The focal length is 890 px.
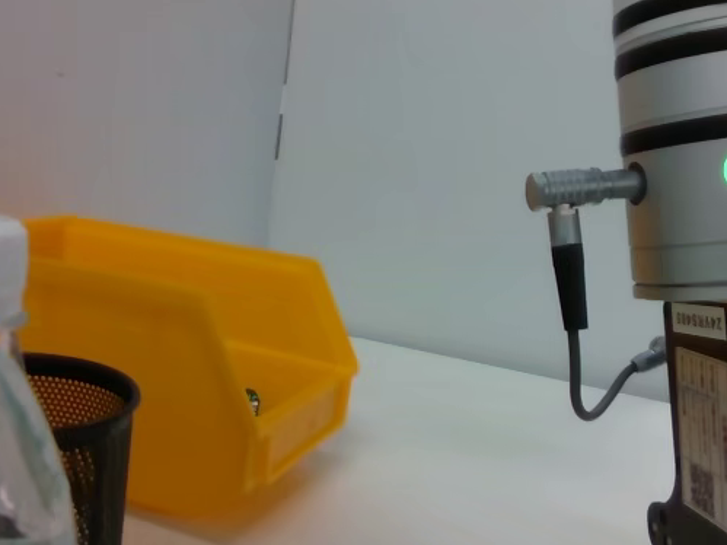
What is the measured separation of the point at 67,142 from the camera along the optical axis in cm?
57.7

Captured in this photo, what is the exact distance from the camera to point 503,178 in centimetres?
81.1

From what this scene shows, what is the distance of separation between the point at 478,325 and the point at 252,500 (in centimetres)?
40.5

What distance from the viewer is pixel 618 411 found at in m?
0.731

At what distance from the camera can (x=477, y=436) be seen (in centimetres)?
62.8

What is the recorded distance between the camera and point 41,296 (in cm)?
43.5

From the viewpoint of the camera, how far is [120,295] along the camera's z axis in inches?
16.48

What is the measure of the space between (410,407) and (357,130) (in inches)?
11.63

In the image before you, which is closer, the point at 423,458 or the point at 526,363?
the point at 423,458

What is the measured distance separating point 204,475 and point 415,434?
0.220m

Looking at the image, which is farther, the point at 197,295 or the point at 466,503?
the point at 466,503

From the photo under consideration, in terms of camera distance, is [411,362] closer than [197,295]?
No

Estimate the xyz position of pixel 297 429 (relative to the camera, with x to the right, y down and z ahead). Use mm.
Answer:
(-34, 81, 455)

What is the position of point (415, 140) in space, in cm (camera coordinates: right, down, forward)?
(4.9, -12.3, 82.9)

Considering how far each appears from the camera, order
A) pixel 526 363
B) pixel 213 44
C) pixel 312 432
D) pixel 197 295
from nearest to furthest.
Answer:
pixel 197 295 < pixel 312 432 < pixel 213 44 < pixel 526 363

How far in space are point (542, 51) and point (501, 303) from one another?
0.228m

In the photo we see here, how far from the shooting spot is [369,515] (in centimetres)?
47.8

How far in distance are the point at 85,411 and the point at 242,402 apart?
0.090 m

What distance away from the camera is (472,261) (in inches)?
32.69

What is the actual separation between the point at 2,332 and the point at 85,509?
0.134 m

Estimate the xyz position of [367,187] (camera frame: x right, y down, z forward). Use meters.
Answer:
(0.004, -0.082, 0.849)

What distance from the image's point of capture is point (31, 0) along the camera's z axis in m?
0.525

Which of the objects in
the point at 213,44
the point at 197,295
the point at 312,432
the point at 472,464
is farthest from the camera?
the point at 213,44
